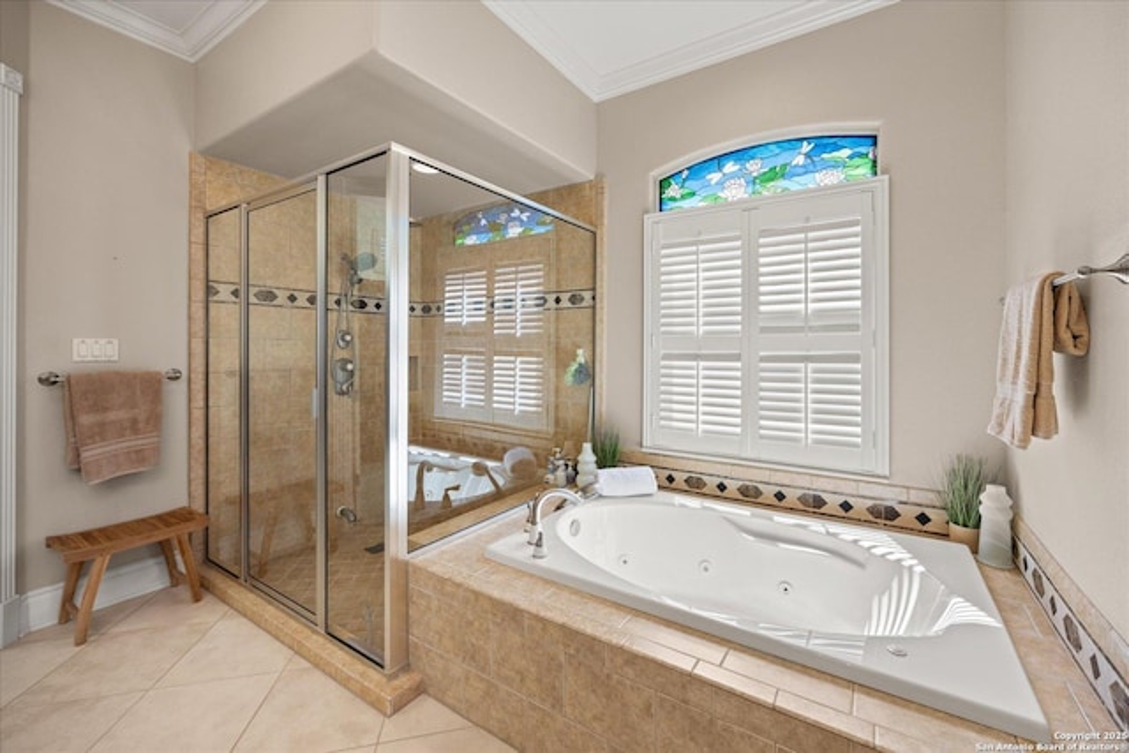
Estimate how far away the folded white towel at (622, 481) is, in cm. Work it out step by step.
Edge pixels: (594, 484), (657, 481)
True span ~ 31.5 cm
Span in pixels = sqrt((657 - 594)**2 + (484 - 481)**2) = 63 px
Focal length ~ 480 px
Distance = focal length * true span / span in pixels = 480 * 31.5 / 63 = 240.0 cm
